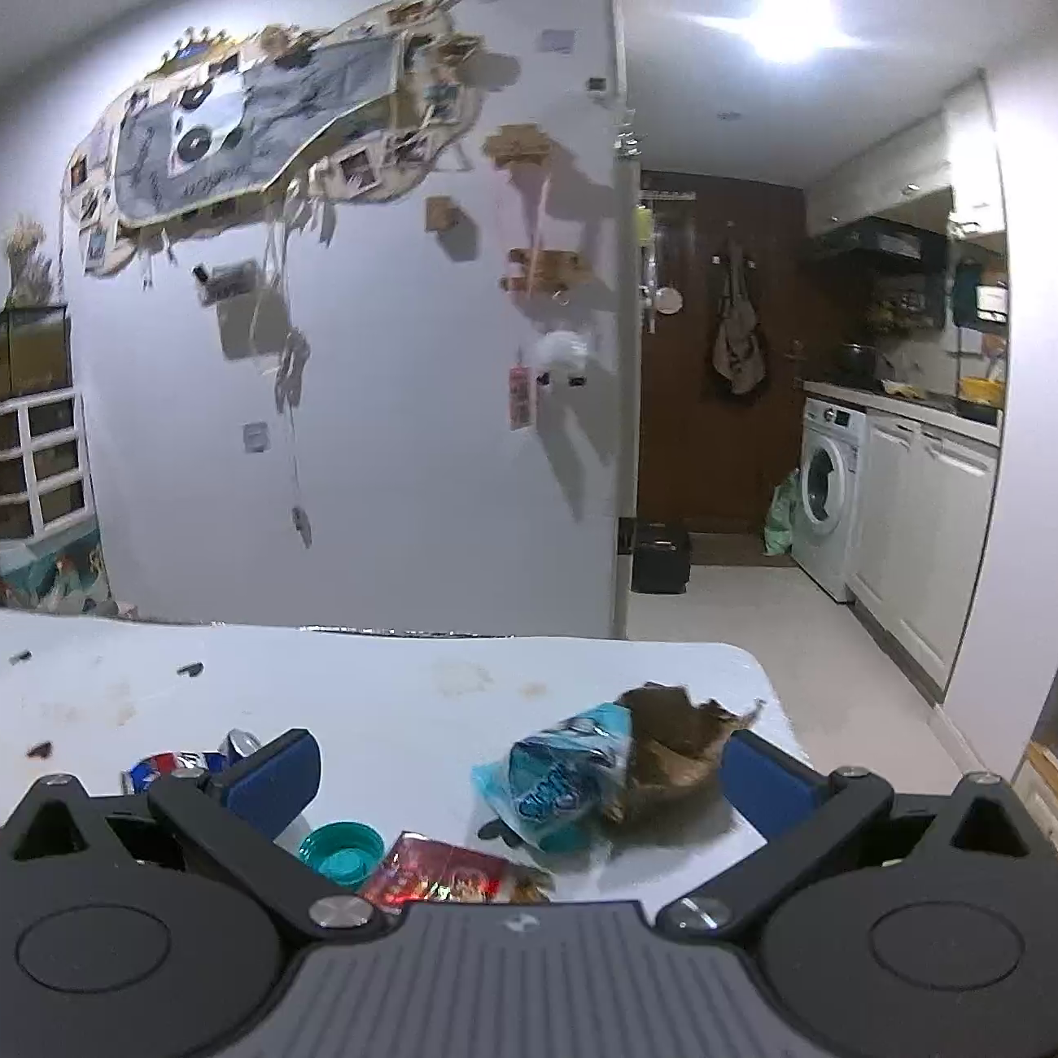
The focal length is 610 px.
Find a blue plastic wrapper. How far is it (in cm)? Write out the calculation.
Pixel: (555, 776)
Endpoints: (500, 817), (628, 756)
Size in the image = √((628 − 500)² + (817 − 756)²) = 142 px
Physical size ≈ 8.0 cm
Distance = focal length × physical size ÷ size in the image = 610 × 8.0 ÷ 142 = 34.4 cm
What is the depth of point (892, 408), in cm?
181.6
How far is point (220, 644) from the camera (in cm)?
56.6
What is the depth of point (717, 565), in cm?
281.5
